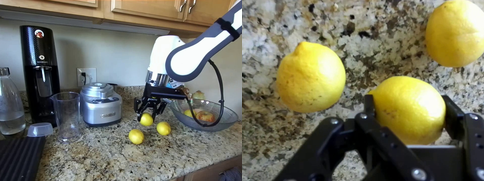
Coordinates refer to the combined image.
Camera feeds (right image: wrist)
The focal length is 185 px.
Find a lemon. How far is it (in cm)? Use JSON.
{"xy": [409, 110], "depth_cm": 13.7}
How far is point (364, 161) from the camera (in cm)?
11.5
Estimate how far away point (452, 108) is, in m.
0.140
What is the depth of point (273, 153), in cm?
24.9
